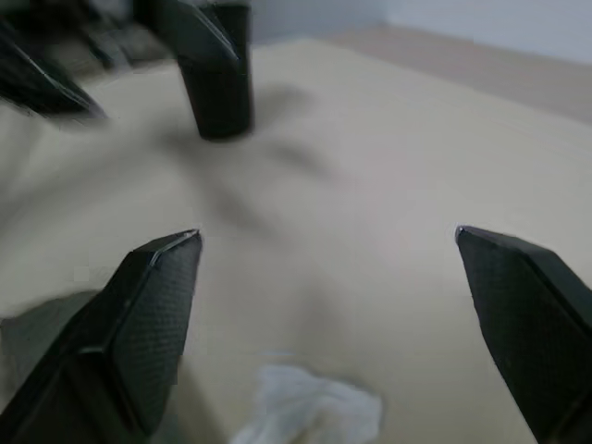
* **the spot at pixel [91, 21] camera distance:** 7 in
* **the spot at pixel [166, 373] depth (from camera):** 3 in
* **Euclidean distance the spot at pixel [91, 21] to the spot at pixel [145, 252]:** 7 in
* **depth to the spot at pixel [528, 247]:** 3 in
